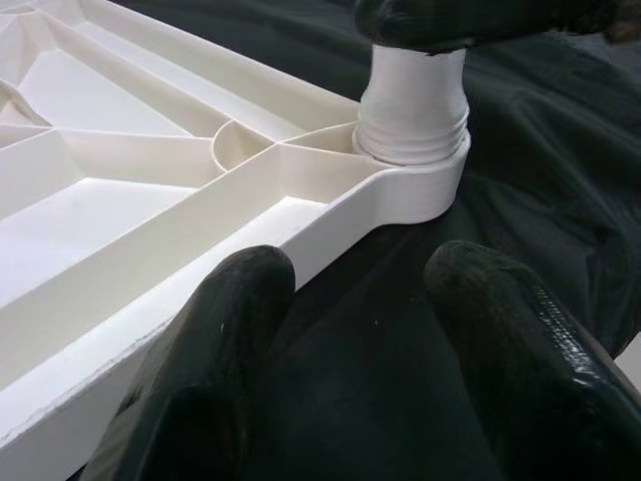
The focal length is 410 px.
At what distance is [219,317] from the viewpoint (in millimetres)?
65

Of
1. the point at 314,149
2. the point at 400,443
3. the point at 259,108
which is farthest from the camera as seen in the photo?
the point at 259,108

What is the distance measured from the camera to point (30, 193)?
0.194 meters

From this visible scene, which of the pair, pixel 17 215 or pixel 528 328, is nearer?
pixel 528 328

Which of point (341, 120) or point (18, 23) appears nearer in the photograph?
point (341, 120)

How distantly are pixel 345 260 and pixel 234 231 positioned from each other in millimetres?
49

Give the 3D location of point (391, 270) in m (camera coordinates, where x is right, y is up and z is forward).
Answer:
(0.029, -0.013, 0.171)

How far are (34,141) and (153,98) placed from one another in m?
0.080

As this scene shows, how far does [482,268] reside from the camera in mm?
78

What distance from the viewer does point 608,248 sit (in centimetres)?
17.1

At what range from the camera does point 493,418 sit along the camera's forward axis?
0.068 meters

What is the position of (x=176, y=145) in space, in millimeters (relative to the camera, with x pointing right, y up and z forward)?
(-66, 42, 183)

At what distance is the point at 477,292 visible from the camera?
7.6cm

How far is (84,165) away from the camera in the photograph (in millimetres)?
201

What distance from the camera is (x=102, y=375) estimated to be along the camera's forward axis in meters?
0.092

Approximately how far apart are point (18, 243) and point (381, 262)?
159 millimetres

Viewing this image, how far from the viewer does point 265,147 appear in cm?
18.5

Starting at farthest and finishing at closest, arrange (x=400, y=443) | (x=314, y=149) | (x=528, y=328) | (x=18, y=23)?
(x=18, y=23), (x=314, y=149), (x=400, y=443), (x=528, y=328)

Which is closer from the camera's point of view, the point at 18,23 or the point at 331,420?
the point at 331,420

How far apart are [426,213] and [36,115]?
0.760ft

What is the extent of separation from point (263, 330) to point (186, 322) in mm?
17

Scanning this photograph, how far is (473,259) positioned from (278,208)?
11.2 centimetres

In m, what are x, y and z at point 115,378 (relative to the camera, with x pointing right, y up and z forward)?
(-0.048, -0.033, 0.095)
